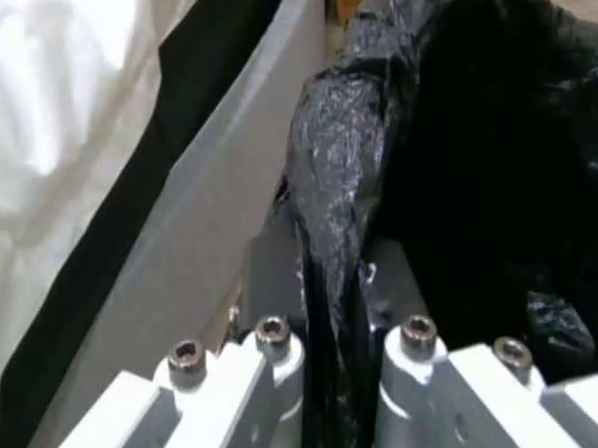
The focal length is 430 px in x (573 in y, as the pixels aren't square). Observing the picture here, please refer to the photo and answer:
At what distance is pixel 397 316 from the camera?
3.67 inches

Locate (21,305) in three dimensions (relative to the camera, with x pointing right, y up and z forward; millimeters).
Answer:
(-218, -48, 327)

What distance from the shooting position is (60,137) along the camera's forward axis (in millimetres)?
332

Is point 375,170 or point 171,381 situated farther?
point 375,170

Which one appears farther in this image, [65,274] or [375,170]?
[65,274]

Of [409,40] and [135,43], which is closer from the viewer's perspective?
[409,40]

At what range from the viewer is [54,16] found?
0.315 m

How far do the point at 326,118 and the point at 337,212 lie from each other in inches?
0.94

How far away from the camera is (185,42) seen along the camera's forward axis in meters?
0.601

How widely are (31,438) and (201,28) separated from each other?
1.502ft

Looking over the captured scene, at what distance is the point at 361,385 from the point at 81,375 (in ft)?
1.470

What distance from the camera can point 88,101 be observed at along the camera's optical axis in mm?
351

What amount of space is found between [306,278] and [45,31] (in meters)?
0.301

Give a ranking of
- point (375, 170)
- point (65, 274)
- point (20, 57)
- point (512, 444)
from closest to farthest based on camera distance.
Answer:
point (512, 444) < point (375, 170) < point (20, 57) < point (65, 274)

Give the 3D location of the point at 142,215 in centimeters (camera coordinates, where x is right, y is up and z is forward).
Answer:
(-19.5, 0.8, 52.9)

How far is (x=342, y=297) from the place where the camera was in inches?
3.95

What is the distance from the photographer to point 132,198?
50.8 cm

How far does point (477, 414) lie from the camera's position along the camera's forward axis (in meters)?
0.073

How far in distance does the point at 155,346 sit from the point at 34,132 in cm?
30.4

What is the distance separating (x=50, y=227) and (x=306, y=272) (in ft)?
1.045

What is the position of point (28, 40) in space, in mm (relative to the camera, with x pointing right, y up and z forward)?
(-192, 98, 296)

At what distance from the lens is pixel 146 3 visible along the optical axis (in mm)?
408

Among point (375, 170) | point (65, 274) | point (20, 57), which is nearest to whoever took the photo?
point (375, 170)
